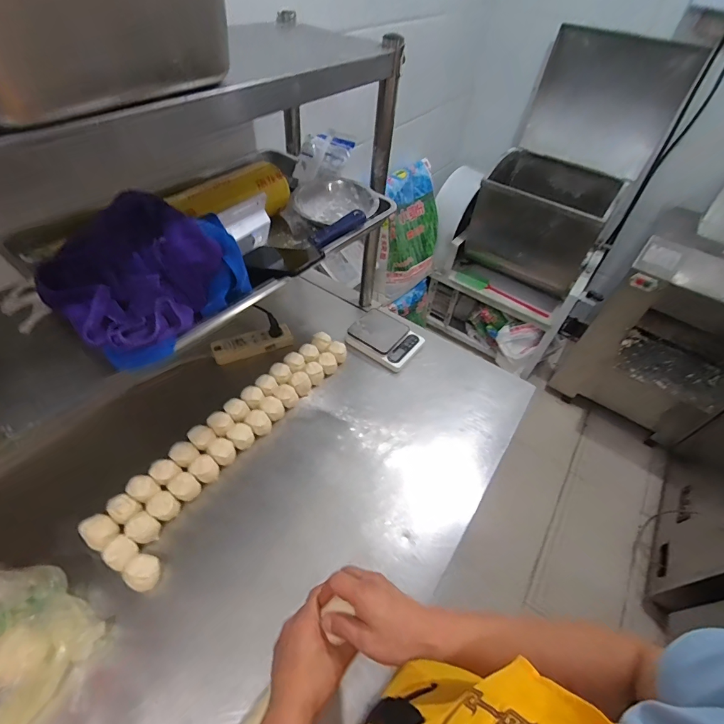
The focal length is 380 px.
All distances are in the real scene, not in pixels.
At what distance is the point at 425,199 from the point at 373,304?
72.0 cm

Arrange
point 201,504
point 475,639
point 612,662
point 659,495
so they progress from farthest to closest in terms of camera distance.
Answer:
point 659,495
point 201,504
point 475,639
point 612,662

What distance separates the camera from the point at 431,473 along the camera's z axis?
0.750 metres

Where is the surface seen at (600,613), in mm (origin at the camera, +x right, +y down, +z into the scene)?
(882, 928, 1416)

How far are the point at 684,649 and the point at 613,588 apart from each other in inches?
58.90

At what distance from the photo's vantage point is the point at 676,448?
1.506 meters

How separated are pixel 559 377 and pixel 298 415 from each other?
1558 millimetres

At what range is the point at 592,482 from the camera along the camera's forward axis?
61.12 inches

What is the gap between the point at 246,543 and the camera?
0.656m

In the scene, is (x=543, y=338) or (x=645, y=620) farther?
(x=543, y=338)

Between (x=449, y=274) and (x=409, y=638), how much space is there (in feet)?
5.335

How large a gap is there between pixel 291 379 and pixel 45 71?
599 mm

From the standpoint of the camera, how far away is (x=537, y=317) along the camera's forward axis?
5.514 feet

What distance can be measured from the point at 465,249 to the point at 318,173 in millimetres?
1160

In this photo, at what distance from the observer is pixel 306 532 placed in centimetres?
67.0

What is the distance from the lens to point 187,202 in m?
0.612

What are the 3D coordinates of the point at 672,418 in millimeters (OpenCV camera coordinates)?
(1161, 210, 1432)

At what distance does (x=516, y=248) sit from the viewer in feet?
5.449

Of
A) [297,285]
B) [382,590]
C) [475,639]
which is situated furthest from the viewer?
[297,285]

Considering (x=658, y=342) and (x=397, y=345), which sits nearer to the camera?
(x=397, y=345)

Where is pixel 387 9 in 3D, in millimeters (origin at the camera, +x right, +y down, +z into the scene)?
(109, -1517, 1647)

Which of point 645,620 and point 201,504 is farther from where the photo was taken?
point 645,620

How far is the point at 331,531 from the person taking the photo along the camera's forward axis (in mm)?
672
